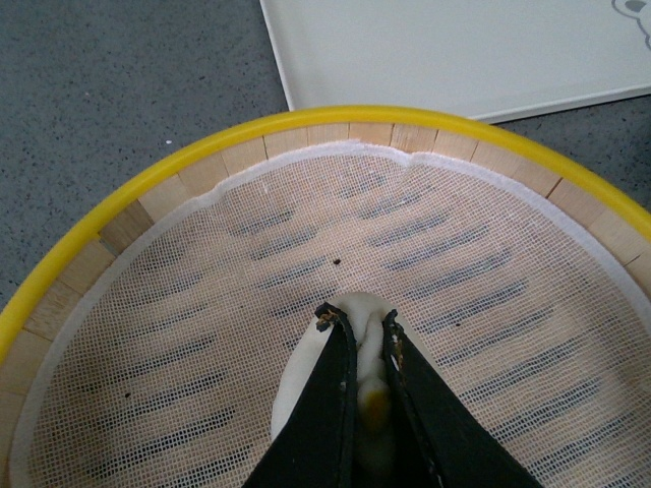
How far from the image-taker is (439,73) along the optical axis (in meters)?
0.267

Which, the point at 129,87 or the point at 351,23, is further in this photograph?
the point at 351,23

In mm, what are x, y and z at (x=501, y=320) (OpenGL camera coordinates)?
(66, -26, -150)

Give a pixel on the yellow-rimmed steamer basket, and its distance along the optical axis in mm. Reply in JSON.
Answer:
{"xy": [203, 155], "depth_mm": 148}

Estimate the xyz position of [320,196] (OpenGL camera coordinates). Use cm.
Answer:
(-0.2, 2.3, -17.4)

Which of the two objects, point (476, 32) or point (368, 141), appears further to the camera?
point (476, 32)

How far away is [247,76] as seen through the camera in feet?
0.872

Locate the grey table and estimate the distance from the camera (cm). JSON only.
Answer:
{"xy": [121, 81], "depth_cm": 27.0}

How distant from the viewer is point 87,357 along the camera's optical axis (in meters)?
0.136

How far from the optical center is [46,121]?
0.830ft

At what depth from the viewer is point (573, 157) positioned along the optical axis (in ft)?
0.748

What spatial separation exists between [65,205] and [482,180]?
0.212 meters

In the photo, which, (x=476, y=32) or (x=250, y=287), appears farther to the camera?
(x=476, y=32)

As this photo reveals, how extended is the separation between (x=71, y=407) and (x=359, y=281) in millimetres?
106

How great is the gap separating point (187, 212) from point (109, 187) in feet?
0.308

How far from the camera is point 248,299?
0.156 metres

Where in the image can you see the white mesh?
(203, 336)

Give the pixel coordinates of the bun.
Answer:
(292, 385)

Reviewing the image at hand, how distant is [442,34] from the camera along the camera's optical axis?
0.288 metres

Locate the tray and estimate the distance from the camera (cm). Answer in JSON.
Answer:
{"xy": [458, 51], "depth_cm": 27.8}

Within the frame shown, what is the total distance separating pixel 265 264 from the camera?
16.3 centimetres

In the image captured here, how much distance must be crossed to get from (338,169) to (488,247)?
0.228ft
